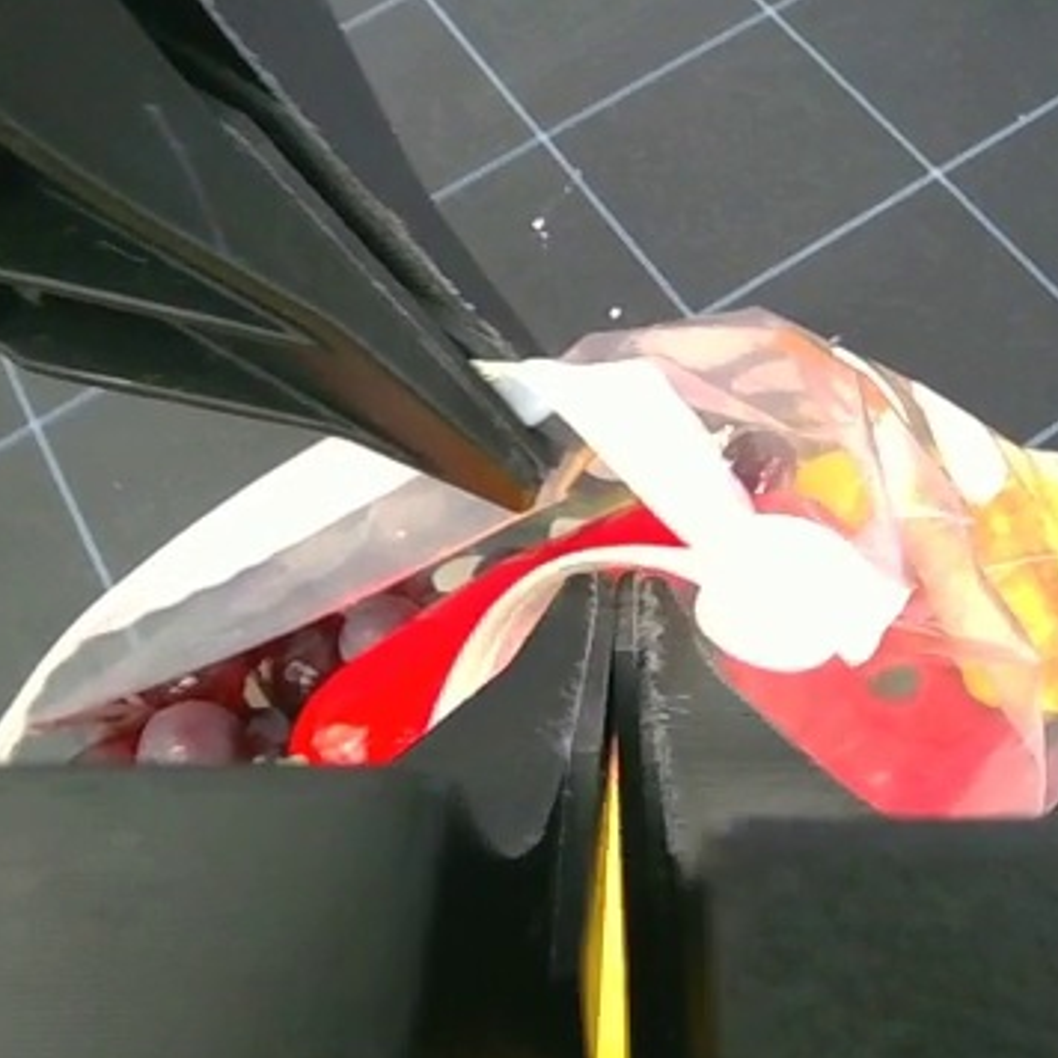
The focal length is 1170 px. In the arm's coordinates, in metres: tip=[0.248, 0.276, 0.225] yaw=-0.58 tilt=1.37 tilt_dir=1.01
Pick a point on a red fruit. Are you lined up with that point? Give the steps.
Red fruit: at (191, 735)
Spot straight below the gripper: (694, 873)
Offset right in the picture ≈ -0.091 m
Offset up in the picture ≈ 0.005 m
Picture right, in the arm's axes = (cos(yaw), sin(yaw)) = (cos(-0.58), sin(-0.58)) = (0.836, -0.548)
Picture up, in the arm's axes = (-sin(yaw), cos(yaw)) = (0.548, 0.836)
Move = offset right × picture right + offset up × picture up = -0.091 × (0.836, -0.548) + 0.005 × (0.548, 0.836) = (-0.073, 0.054) m
Target = tip + move = (0.248, 0.276) + (-0.073, 0.054) = (0.175, 0.330) m
Distance to move = √((-0.073)² + 0.054²) = 0.091 m
Lined up (within 0.02 m)? 0.091 ≥ 0.02, so no
